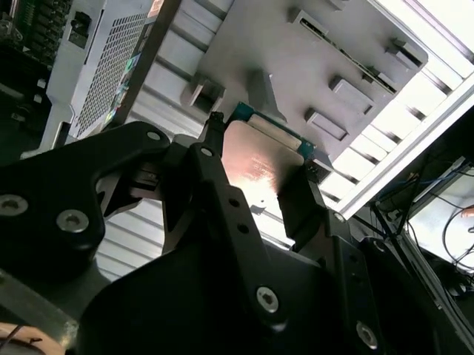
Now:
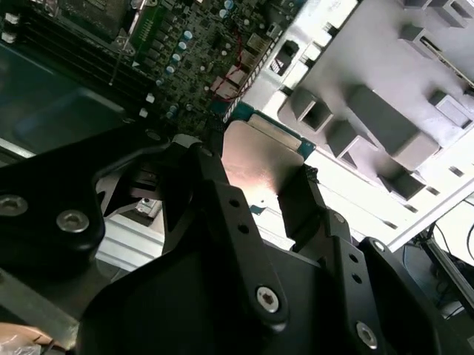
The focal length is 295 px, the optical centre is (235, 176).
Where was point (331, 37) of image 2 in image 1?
[220, 20]
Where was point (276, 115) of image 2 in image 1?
[180, 101]
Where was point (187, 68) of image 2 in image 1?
hidden
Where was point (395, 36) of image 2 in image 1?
[284, 20]
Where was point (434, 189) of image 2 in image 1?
[353, 178]
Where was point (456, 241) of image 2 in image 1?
[430, 237]
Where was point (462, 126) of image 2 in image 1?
[364, 112]
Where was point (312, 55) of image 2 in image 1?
[205, 39]
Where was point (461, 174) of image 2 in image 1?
[378, 162]
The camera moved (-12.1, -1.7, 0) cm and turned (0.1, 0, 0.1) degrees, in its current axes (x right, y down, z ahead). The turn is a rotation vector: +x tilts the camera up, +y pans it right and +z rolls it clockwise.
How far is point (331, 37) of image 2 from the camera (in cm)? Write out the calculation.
Match in image 1: (220, 20)
Lens distortion: small
Without the rotation = (220, 20) rotated by (-0.1, 0, -0.1) degrees = (220, 21)
Parallax in x = 220 − 331 = -111 px
Pixels from centre = 220 − 235 = -15 px
Depth = (focal length × move right − pixels from centre × move ahead) ÷ parallax = (295 × (-12.1) − (-15) × 0) ÷ (-111) = (-3569.5 − 0) ÷ (-111) = -3569.5 ÷ (-111) = 32.2 cm
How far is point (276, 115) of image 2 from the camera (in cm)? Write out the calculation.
Match in image 1: (180, 101)
Lens distortion: small
Without the rotation = (180, 101) rotated by (-0.1, 0, -0.1) degrees = (180, 102)
Parallax in x = 180 − 276 = -96 px
Pixels from centre = 180 − 235 = -55 px
Depth = (focal length × move right − pixels from centre × move ahead) ÷ parallax = (295 × (-12.1) − (-55) × 0) ÷ (-96) = (-3569.5 − 0) ÷ (-96) = -3569.5 ÷ (-96) = 37.2 cm
